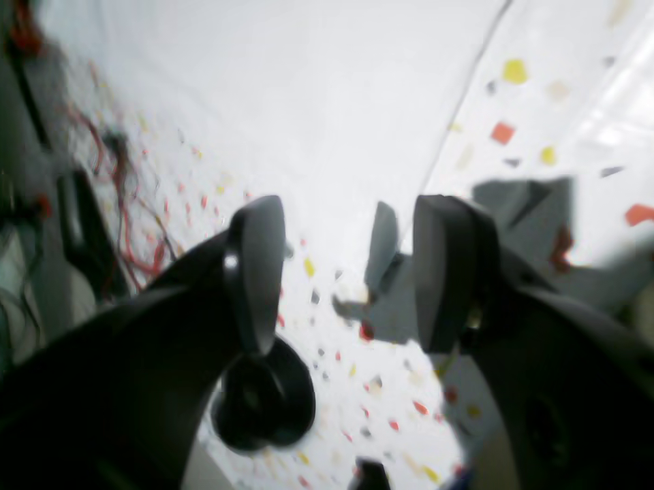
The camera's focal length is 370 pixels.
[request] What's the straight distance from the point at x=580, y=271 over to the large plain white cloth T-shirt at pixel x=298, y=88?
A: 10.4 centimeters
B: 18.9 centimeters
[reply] B
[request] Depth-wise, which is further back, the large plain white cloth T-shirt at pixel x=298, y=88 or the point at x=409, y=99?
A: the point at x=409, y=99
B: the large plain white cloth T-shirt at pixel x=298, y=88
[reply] B
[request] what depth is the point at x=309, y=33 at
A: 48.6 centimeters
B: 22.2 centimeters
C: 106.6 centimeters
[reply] B
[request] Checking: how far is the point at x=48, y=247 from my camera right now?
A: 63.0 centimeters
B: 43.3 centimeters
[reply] A
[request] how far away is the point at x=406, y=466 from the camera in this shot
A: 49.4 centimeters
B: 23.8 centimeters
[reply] B
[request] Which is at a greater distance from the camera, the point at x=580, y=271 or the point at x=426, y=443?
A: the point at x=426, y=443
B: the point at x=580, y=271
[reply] A
